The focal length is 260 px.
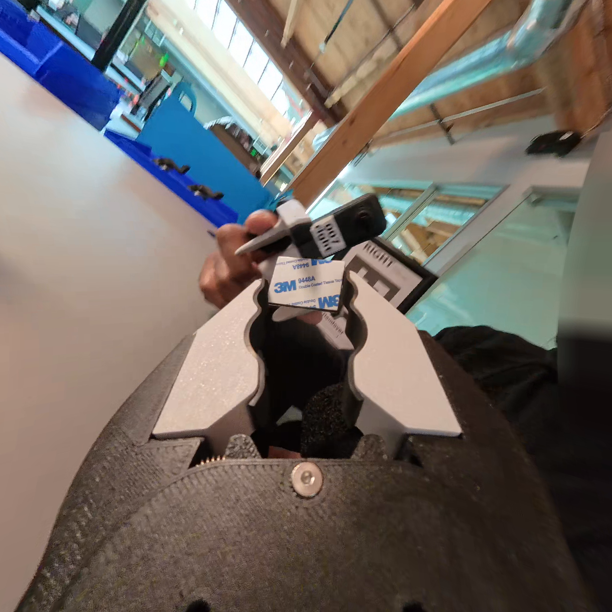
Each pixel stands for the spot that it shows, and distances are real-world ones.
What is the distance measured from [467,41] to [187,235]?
357.0cm

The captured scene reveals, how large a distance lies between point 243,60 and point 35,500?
263.86 inches

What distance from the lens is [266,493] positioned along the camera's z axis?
48mm

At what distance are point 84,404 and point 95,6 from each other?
696.1cm

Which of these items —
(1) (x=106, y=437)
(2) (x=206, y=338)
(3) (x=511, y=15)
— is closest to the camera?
(1) (x=106, y=437)

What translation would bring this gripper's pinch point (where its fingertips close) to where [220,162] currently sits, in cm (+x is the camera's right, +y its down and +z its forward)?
(-25.2, -40.7, 60.3)

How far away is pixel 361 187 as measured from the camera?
4.944 meters

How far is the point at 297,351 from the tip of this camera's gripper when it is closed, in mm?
225

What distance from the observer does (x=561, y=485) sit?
0.710 feet

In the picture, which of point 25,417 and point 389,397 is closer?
point 389,397

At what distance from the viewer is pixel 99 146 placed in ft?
1.370

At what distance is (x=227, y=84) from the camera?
4930 mm

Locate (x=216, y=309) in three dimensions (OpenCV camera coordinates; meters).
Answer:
(-0.103, 0.004, 0.296)

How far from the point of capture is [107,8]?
407.0cm

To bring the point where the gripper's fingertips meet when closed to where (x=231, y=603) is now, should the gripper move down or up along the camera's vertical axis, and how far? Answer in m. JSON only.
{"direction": "down", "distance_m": 0.060}

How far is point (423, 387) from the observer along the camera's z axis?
0.236ft

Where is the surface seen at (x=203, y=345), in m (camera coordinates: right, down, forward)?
(-0.035, 0.014, 0.088)

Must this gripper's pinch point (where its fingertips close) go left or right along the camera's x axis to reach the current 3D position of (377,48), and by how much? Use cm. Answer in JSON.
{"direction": "right", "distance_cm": 88.0}

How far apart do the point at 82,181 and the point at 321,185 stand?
1.516m

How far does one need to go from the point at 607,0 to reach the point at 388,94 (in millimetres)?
1435

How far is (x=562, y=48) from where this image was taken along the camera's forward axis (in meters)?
1.569

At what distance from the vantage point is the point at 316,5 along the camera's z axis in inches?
140.40

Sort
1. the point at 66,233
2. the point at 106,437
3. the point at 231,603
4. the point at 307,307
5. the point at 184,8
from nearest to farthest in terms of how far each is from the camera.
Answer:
the point at 231,603, the point at 106,437, the point at 307,307, the point at 66,233, the point at 184,8

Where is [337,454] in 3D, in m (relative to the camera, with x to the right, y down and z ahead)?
(0.028, 0.131, 0.228)

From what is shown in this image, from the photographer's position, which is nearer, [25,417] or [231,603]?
[231,603]

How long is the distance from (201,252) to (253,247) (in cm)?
24.2
